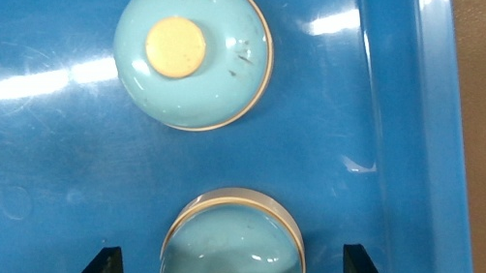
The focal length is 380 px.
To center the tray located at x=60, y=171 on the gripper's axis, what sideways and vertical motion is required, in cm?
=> left 8.2; up 3.2
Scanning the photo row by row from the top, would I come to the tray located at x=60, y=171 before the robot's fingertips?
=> yes
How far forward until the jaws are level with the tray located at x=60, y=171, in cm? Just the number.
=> 1.6
